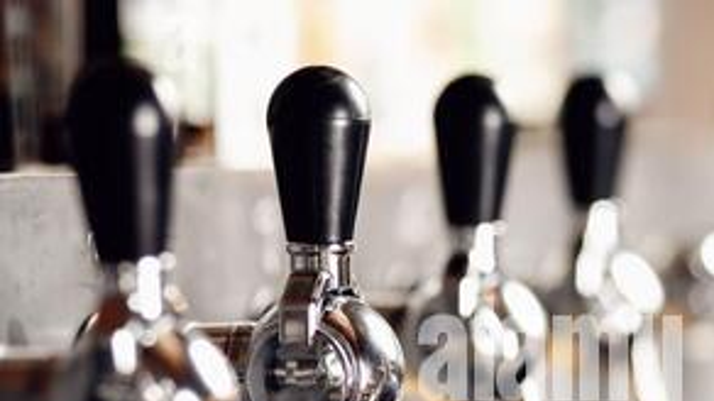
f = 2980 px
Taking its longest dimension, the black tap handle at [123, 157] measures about 2.7 inches.
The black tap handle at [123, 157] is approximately 1.4 inches in width.
